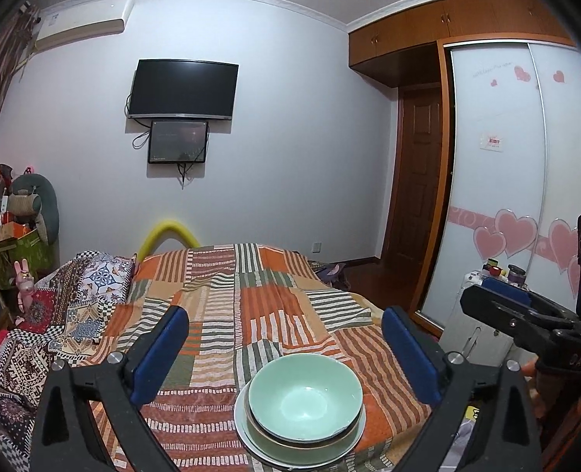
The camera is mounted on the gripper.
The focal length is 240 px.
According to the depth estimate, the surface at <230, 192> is 168 centimeters from the camera.
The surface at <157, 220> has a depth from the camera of 147 centimeters.
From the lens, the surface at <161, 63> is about 110 centimeters away.
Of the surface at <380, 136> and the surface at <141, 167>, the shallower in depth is the surface at <141, 167>.
